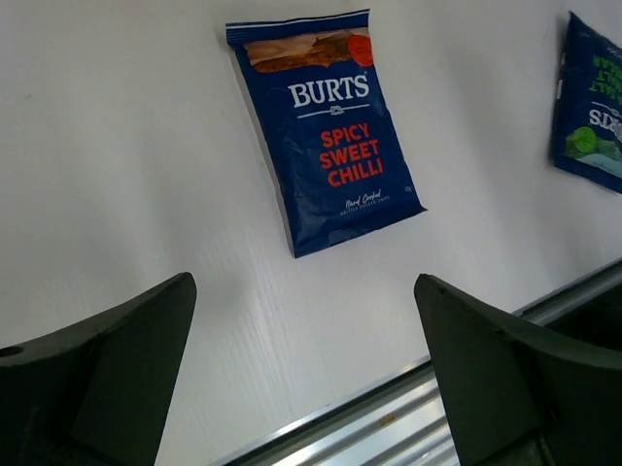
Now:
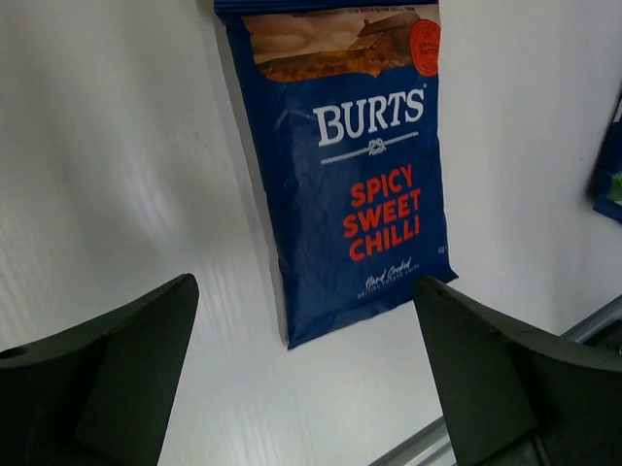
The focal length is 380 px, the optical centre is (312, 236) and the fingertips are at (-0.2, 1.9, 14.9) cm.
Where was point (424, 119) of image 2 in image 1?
[371, 95]
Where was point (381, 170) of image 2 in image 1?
[342, 124]
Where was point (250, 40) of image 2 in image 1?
[247, 53]
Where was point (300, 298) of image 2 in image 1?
[297, 211]
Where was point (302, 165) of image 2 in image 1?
[285, 119]
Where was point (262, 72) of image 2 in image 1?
[255, 68]
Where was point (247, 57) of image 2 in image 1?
[246, 62]
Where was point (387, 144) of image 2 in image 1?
[344, 109]
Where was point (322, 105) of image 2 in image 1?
[293, 83]
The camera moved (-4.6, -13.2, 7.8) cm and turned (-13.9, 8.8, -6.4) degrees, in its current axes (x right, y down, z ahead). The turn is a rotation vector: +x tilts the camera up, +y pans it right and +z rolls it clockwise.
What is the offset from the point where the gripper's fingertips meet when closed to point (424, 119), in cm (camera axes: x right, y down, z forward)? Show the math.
Same point in image 1: (371, 95)
Lens distortion: small
Corrected for the turn = (371, 95) rotated by (13.9, -8.8, 6.4) degrees = (338, -14)
Parallax in y = -14 - 119 = -133 px
Pixels from centre = -14 - 236 = -250 px
Depth = (focal length · move down - pixels from centre · move ahead) / parallax = (380 · (-13.2) - (-250) · 7.8) / (-133) = (-5016 - (-1950)) / (-133) = -3066 / (-133) = 23.1 cm
Right of the camera = (x - centre x) · depth / focal length = (424 - 312) · 23.1 / 380 = 6.8 cm
Down from the camera = (y - centre y) · depth / focal length = (119 - 236) · 23.1 / 380 = -7.1 cm
From the fingertips = (right, down, depth) - fingertips = (6.8, -7.1, 23.1) - (-0.2, 1.9, 14.9) = (7.0, -9.0, 8.2) cm
Is that point where the fingertips would close? no
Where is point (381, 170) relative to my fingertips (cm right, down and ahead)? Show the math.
Same point in image 1: (342, 124)
Lens distortion: small
Corrected for the turn = (342, 124) rotated by (13.9, -8.8, 6.4) degrees = (303, 16)
Parallax in y = 16 - 170 = -154 px
Pixels from centre = 16 - 236 = -220 px
Depth = (focal length · move down - pixels from centre · move ahead) / parallax = (380 · (-13.2) - (-220) · 7.8) / (-154) = (-5016 - (-1716)) / (-154) = -3300 / (-154) = 21.4 cm
Right of the camera = (x - centre x) · depth / focal length = (381 - 312) · 21.4 / 380 = 3.9 cm
Down from the camera = (y - centre y) · depth / focal length = (170 - 236) · 21.4 / 380 = -3.7 cm
From the fingertips = (right, down, depth) - fingertips = (3.9, -3.7, 21.4) - (-0.2, 1.9, 14.9) = (4.1, -5.6, 6.5) cm
Is that point where the fingertips would close? no
